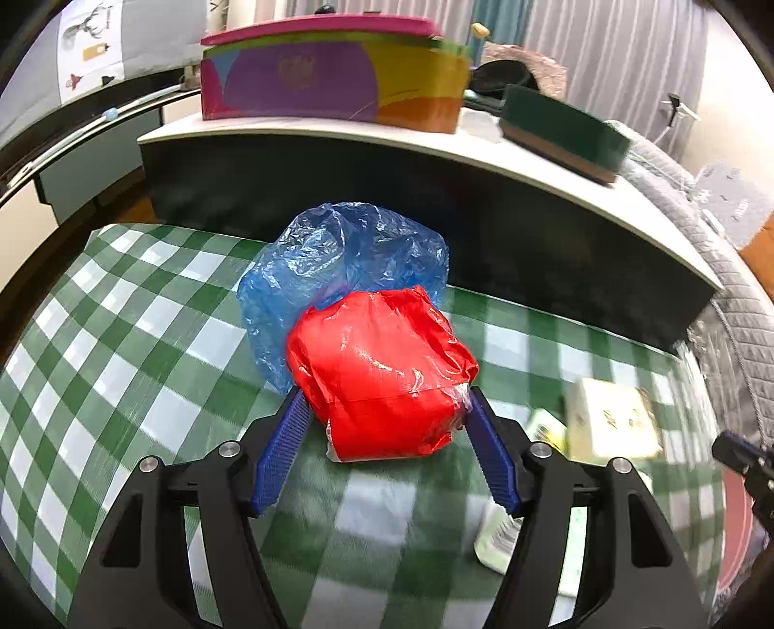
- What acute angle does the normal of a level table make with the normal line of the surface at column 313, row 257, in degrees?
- 30 degrees
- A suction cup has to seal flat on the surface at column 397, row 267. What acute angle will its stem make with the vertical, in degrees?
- 50 degrees
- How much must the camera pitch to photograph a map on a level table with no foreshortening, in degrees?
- 41 degrees
